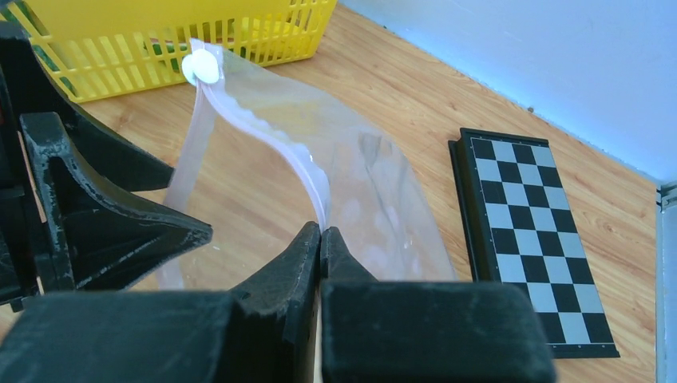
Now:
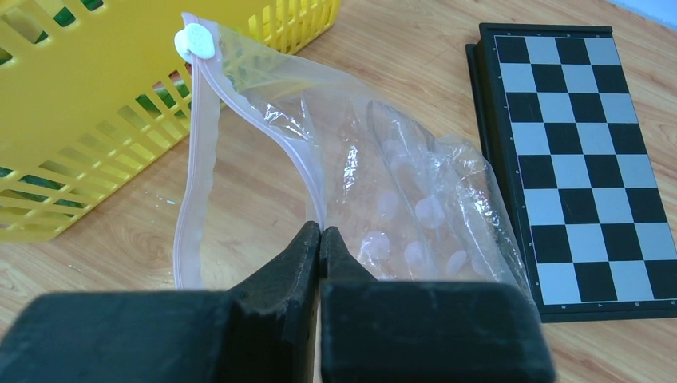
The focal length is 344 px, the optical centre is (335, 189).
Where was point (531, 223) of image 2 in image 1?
[502, 280]
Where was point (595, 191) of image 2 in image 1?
[545, 258]
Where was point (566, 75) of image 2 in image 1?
[520, 171]
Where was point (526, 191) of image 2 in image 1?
[498, 255]
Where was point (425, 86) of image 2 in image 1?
[419, 169]
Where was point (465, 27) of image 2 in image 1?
[447, 127]
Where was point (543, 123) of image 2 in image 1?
[507, 205]
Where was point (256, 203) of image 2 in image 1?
hidden
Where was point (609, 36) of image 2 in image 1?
[547, 146]
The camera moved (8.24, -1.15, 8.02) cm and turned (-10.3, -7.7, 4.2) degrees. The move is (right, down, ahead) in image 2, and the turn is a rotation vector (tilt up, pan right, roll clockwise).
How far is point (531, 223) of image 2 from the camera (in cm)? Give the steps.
In image 1: (502, 280)
Lens distortion: small
Corrected for the turn = (502, 280) rotated by (10.3, 7.7, -4.2) degrees = (562, 206)
Parallax in x = 562 - 531 = 31 px
Pixels from centre = 562 - 335 = 227 px
Depth = (focal length * move right - pixels from centre * move ahead) / parallax = (344 * 8.24 - 227 * 8.02) / 31 = (2834.56 - 1820.54) / 31 = 1014.02 / 31 = 32.7 cm
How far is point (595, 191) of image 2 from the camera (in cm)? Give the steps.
In image 1: (545, 258)
Lens distortion: small
Corrected for the turn = (545, 258) rotated by (10.3, 7.7, -4.2) degrees = (613, 180)
Parallax in x = 613 - 595 = 18 px
Pixels from centre = 613 - 335 = 278 px
Depth = (focal length * move right - pixels from centre * move ahead) / parallax = (344 * 8.24 - 278 * 8.02) / 18 = (2834.56 - 2229.56) / 18 = 605 / 18 = 33.6 cm
